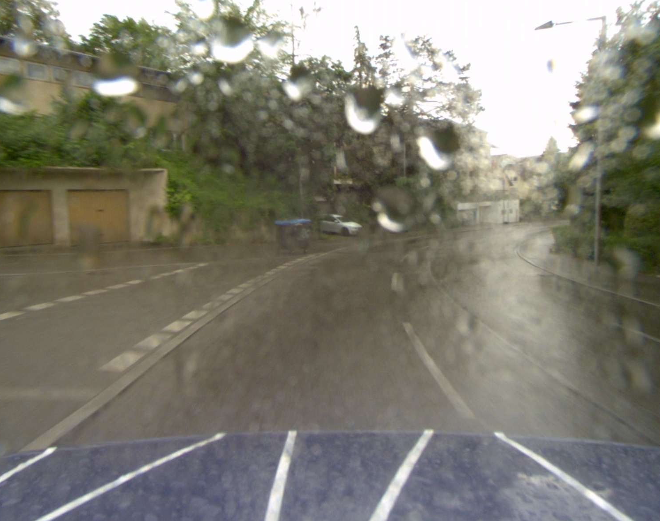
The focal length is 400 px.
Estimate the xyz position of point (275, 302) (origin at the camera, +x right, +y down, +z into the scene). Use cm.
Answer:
(-117, 83, 823)

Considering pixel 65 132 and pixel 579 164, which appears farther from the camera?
pixel 579 164

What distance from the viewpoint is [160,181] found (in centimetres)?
1635

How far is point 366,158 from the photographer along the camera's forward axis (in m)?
35.9

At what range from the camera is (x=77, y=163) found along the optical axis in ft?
45.7

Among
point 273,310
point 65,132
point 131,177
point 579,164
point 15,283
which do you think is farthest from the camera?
point 579,164

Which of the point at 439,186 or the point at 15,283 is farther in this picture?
the point at 439,186

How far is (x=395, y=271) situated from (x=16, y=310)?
928cm

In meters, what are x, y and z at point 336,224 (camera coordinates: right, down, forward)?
(0.31, -2.72, 30.00)

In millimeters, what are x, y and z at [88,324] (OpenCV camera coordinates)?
(-3684, 963, 5853)

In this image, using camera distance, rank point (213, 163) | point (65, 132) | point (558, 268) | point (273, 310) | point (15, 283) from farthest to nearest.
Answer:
point (213, 163) → point (65, 132) → point (558, 268) → point (15, 283) → point (273, 310)

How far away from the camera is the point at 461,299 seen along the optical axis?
27.7 ft

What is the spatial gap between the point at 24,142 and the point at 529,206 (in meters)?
74.5

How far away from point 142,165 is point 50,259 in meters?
5.88

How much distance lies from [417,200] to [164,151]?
21514mm

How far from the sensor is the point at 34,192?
45.3ft

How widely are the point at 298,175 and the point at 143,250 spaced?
913cm

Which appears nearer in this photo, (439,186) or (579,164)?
(579,164)

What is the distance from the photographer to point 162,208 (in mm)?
16495

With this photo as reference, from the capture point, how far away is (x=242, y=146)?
25.7 m

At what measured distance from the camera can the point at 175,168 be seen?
65.2 ft

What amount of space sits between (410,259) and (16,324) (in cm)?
1232

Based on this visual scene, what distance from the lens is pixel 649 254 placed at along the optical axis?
1189 centimetres
